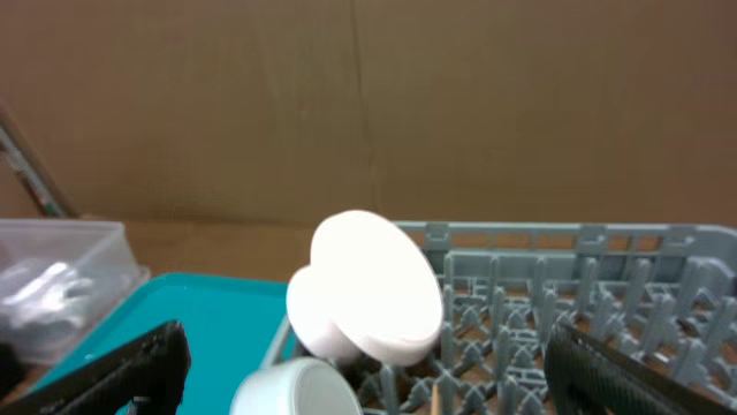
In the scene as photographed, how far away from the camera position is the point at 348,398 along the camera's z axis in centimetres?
31.9

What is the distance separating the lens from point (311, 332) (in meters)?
0.37

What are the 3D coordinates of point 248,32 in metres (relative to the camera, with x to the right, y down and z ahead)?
(-0.175, -0.259, 0.556)

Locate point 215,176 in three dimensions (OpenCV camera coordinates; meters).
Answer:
(-0.291, -0.057, 0.727)

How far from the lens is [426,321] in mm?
396

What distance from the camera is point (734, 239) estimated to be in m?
0.41

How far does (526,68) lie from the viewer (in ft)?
1.62

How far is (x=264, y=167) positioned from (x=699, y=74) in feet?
2.10

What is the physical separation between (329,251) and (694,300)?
436mm

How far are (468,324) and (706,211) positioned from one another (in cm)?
39.5

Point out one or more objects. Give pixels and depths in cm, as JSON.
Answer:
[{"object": "plate", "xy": [374, 287], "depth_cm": 37.8}]

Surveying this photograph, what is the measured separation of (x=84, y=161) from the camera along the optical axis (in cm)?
81.2

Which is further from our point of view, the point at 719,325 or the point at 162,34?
the point at 162,34

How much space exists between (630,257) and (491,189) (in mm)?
211

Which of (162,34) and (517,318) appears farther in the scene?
(162,34)

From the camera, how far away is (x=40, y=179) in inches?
35.90

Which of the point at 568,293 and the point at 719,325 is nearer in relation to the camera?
the point at 719,325

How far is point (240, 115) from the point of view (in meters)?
0.64
